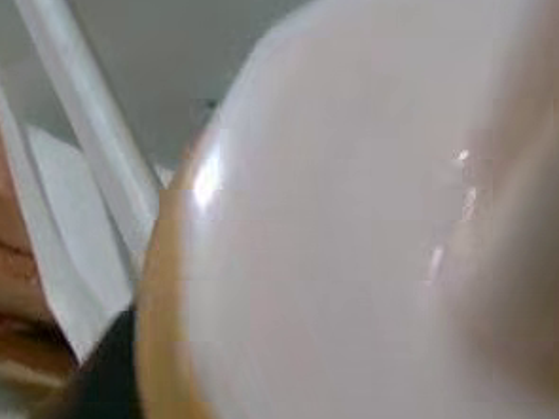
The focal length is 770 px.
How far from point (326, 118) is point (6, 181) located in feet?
1.110

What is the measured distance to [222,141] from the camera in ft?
0.204

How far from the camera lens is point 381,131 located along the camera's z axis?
0.199 feet

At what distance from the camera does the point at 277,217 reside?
0.058 m

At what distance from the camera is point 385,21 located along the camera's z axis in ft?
0.214

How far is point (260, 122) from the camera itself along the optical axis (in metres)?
0.061

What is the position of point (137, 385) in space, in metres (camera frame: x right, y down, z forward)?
(-0.012, 0.015, 0.066)

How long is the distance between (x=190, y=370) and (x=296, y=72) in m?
0.025

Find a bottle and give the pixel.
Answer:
[503,289]

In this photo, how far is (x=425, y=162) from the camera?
6.0cm

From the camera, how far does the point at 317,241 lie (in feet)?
0.189

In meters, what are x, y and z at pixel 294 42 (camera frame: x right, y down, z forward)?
(0.001, -0.014, 0.064)

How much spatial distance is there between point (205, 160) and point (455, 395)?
27 millimetres

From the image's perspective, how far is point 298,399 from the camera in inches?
2.19
